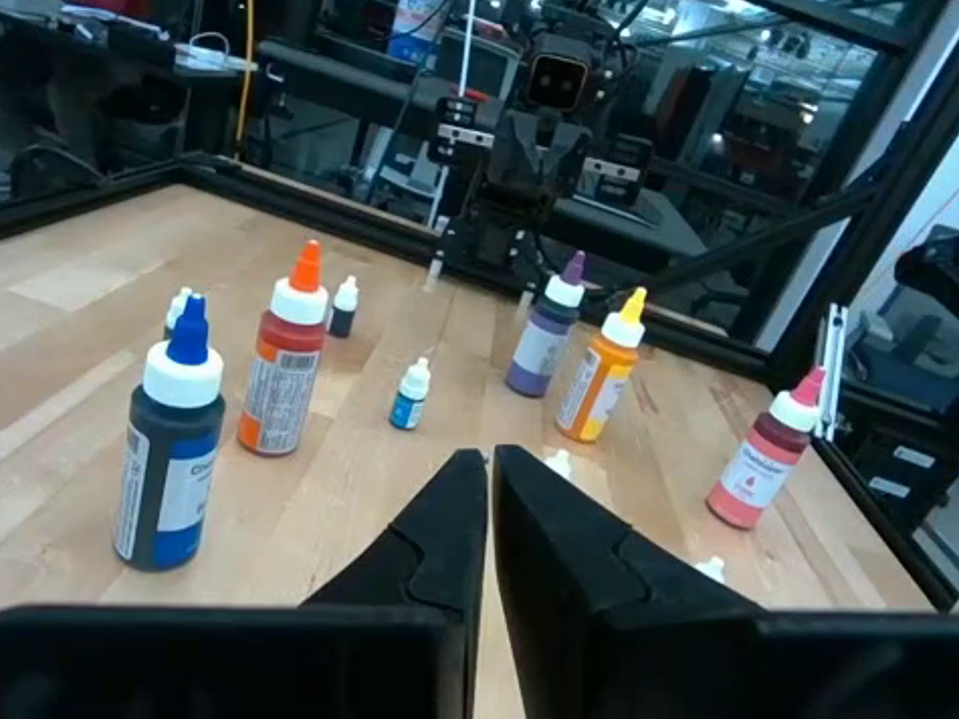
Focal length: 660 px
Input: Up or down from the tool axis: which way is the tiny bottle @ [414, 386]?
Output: down
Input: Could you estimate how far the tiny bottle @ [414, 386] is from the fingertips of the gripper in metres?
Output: 0.308m
